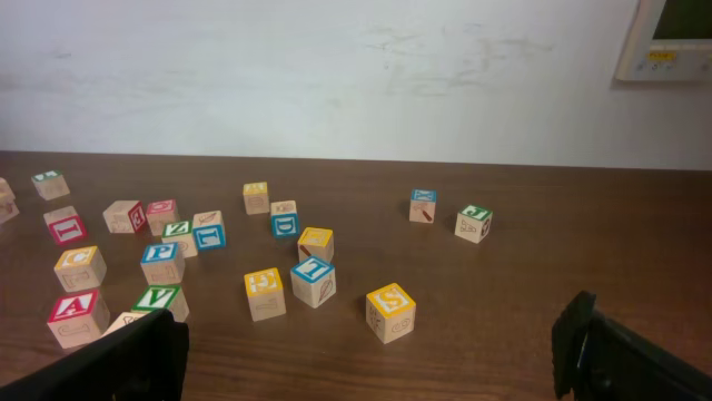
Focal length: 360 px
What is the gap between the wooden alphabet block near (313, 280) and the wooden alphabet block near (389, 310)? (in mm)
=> 46
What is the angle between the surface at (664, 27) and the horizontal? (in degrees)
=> 90
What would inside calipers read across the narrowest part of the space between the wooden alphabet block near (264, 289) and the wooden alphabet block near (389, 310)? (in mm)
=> 73
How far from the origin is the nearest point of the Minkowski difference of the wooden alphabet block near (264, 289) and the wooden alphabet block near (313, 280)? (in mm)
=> 10
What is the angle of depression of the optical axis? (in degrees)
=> 29
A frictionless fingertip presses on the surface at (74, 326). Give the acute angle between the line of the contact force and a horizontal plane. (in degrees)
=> 2
